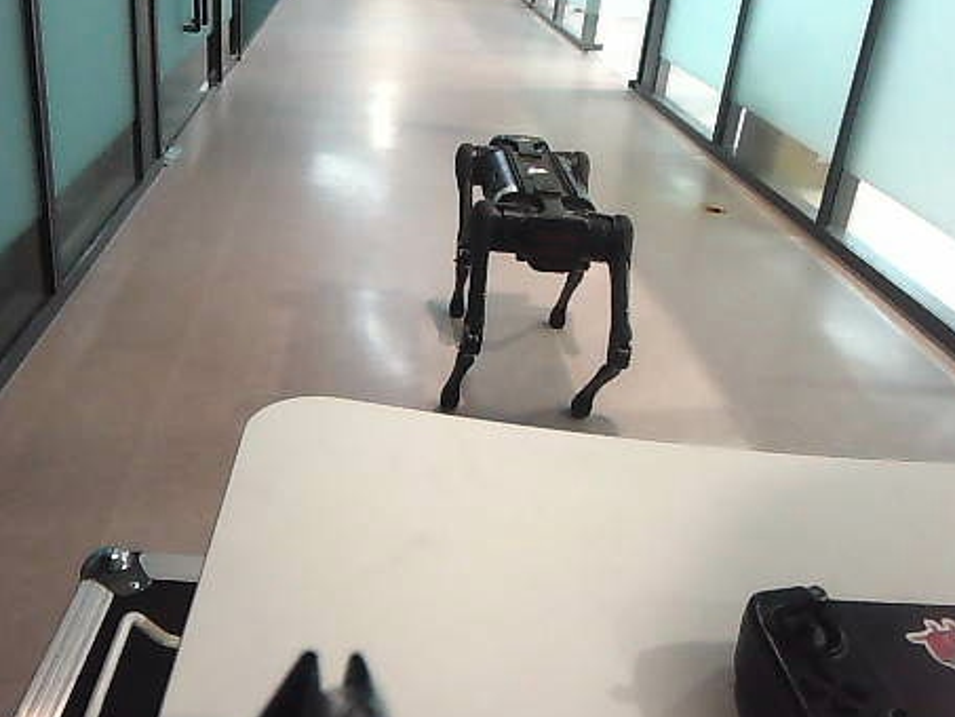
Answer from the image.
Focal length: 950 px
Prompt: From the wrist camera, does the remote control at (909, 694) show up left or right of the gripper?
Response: right

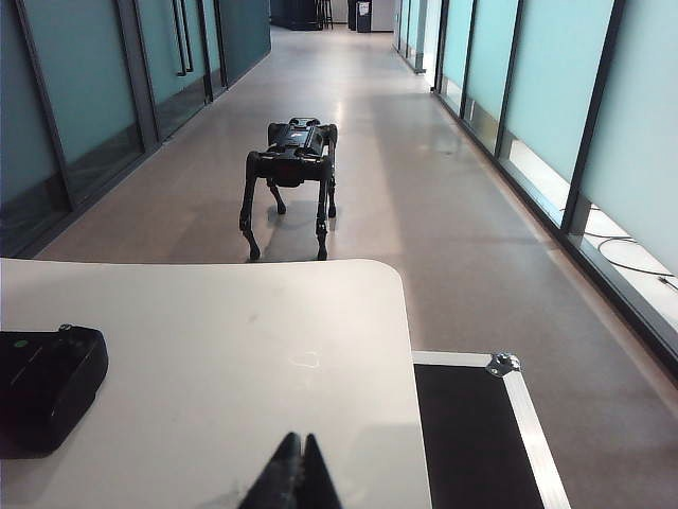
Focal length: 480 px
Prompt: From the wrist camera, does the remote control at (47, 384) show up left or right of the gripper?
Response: left

